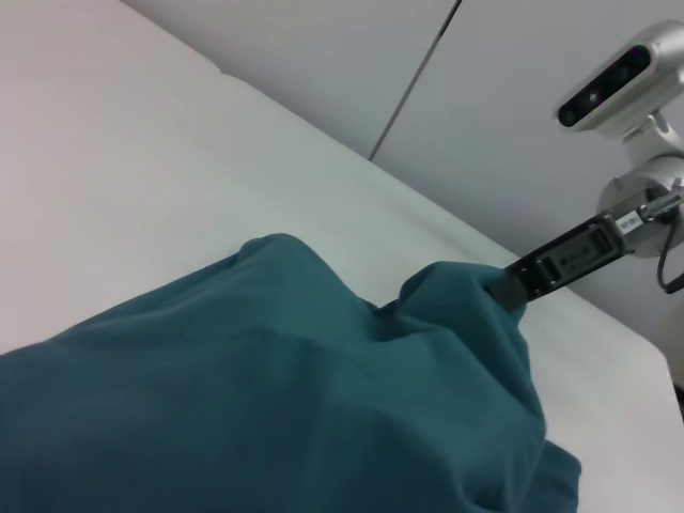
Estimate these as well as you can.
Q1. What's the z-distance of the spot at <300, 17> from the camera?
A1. 30.6 inches

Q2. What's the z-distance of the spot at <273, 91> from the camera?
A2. 32.1 inches

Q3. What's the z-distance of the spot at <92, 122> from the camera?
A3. 19.6 inches

